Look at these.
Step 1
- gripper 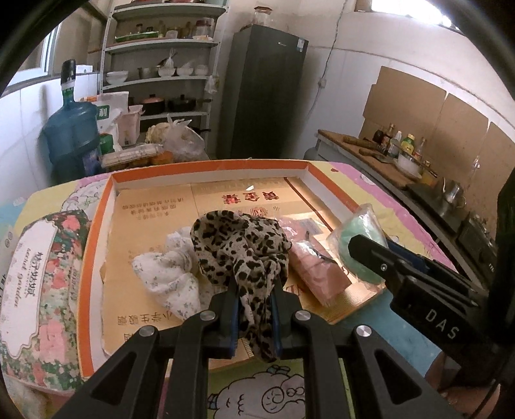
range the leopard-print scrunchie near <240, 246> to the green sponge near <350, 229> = 97 mm
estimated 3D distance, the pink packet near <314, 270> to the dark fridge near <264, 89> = 1749 mm
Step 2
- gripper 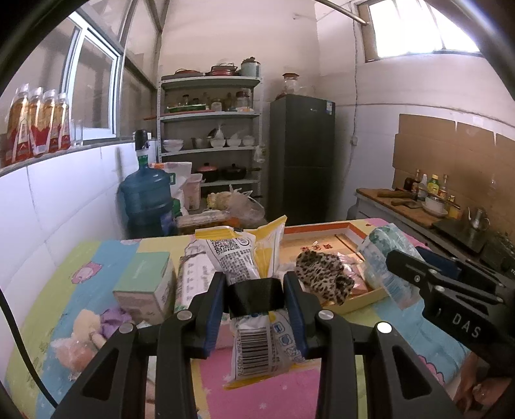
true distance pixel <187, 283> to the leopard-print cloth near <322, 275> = 174 mm
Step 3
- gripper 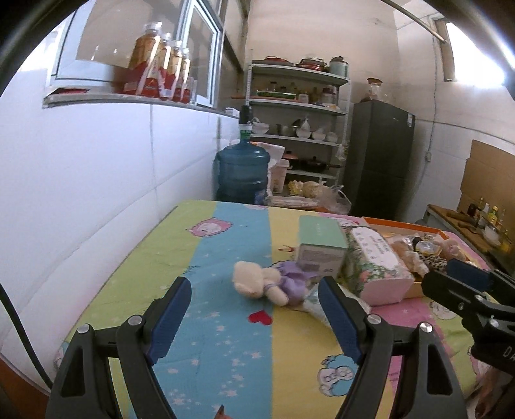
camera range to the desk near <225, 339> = 177 mm
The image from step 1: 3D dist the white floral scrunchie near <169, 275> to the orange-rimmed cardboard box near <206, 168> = 173 mm
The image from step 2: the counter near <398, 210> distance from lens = 855 mm
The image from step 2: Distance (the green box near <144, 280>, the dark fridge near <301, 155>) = 1857 mm
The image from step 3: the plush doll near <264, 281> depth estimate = 224 mm
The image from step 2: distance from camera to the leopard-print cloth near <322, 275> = 244 mm
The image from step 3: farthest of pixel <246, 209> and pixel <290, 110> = Pixel <290, 110>
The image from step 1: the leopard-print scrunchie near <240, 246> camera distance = 114 mm
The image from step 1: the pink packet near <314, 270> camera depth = 157 mm
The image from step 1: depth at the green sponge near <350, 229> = 154 mm
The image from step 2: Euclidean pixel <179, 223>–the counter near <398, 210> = 1139 mm
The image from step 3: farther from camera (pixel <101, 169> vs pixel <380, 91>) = Pixel <380, 91>
